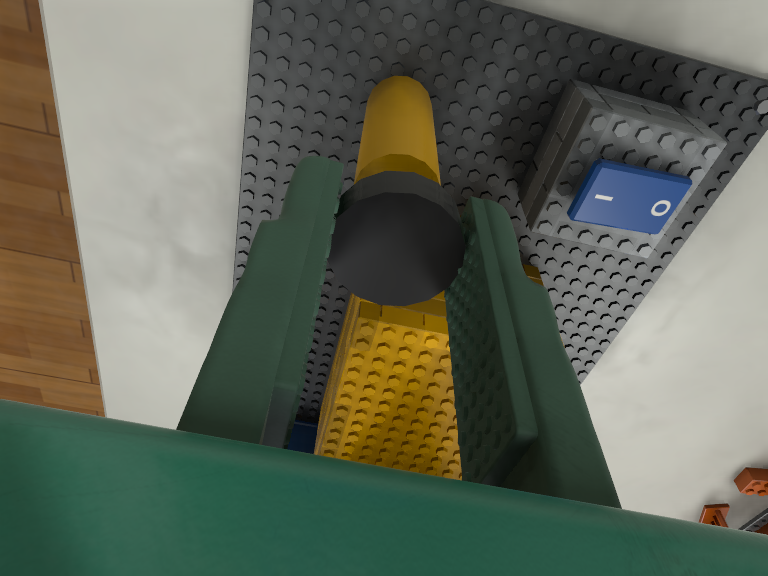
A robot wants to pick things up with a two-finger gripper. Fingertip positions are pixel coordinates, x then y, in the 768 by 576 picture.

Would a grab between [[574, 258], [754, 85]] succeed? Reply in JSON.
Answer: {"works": true}

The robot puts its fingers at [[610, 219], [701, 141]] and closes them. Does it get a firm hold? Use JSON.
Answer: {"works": false, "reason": "too_narrow"}

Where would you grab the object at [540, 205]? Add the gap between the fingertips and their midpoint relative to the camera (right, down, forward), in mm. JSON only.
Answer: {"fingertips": [[507, 143], [706, 177]], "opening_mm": 78, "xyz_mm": [83, -47, 193]}

